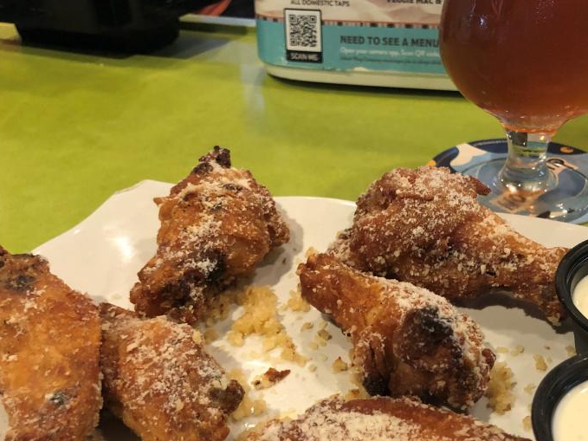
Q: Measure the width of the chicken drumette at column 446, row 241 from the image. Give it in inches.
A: About 1.6 inches.
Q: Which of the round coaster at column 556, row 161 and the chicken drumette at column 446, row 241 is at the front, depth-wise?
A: The chicken drumette.
